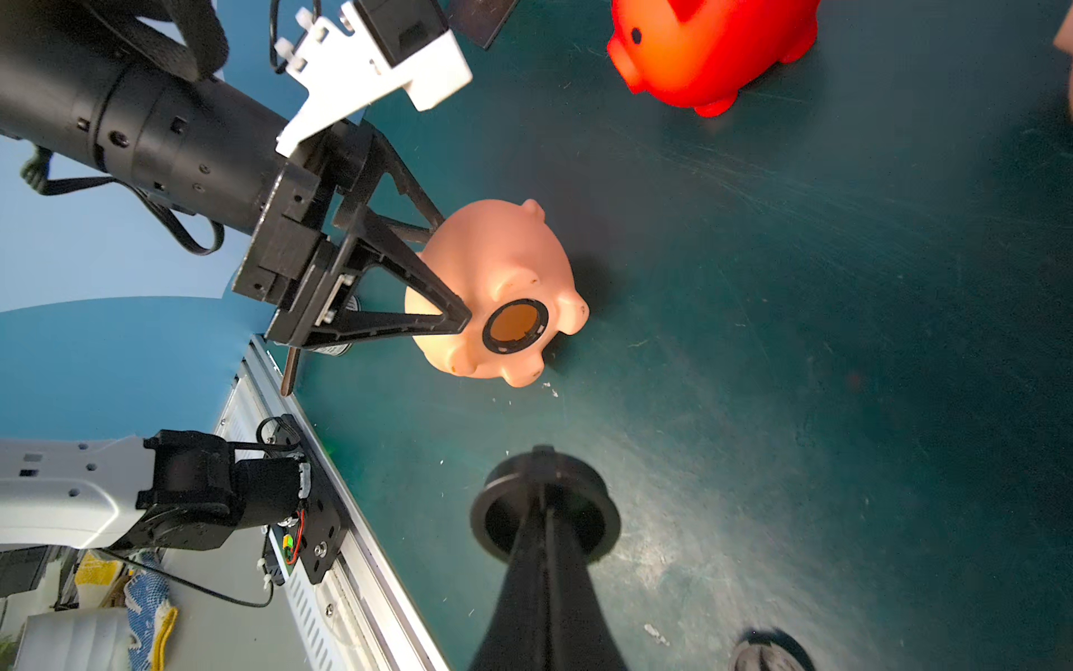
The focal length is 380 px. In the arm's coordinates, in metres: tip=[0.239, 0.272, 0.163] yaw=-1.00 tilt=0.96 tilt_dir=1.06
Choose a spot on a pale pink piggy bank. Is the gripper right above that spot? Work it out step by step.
Pale pink piggy bank: pixel (493, 253)
Spot straight below the gripper: (686, 496)
Offset right in the picture ≈ -0.070 m
Offset up in the picture ≈ 0.123 m
Picture right, in the arm's axes = (cos(yaw), sin(yaw)) = (cos(-1.00), sin(-1.00)) = (0.540, -0.841)
Picture up, in the arm's axes = (-sin(yaw), cos(yaw)) = (0.841, 0.540)
Move = offset right × picture right + offset up × picture up = -0.070 × (0.540, -0.841) + 0.123 × (0.841, 0.540) = (0.066, 0.125) m
Target = tip + move = (0.239, 0.272) + (0.066, 0.125) = (0.305, 0.397) m
Length of the move = √(0.066² + 0.125²) = 0.141 m
Lined up (within 0.02 m)? 0.141 ≥ 0.02, so no
